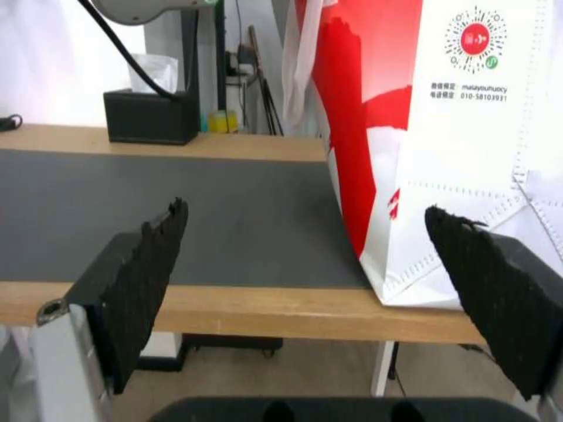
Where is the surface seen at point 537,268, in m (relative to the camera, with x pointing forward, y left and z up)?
(0.080, -0.071, -0.012)

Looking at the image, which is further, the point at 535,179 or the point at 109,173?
the point at 109,173

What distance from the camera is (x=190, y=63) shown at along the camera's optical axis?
0.92 m

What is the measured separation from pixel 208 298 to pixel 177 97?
1.769 ft

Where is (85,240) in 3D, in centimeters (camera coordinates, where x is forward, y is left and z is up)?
(35.8, 25.0, -2.6)

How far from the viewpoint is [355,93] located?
0.27m

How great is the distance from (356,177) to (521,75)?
0.13 m

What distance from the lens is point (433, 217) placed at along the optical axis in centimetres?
11.9

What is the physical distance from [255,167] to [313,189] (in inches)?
6.16

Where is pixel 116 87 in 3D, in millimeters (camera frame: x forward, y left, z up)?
(839, 494, 279)

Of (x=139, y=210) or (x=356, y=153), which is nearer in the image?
(x=356, y=153)

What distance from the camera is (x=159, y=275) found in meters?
0.10

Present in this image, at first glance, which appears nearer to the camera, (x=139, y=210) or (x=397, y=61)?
(x=397, y=61)

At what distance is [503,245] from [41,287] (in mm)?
375

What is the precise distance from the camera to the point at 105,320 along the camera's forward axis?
0.07 metres

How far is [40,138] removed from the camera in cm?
70.2

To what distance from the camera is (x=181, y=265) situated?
1.064ft

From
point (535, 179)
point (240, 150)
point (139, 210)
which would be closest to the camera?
point (535, 179)

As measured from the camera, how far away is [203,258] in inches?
13.37

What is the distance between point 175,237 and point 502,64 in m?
0.24

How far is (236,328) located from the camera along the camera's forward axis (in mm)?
273

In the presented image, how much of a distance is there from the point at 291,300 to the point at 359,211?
0.09 metres

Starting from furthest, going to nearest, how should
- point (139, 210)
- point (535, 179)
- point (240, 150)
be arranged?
point (240, 150) → point (139, 210) → point (535, 179)
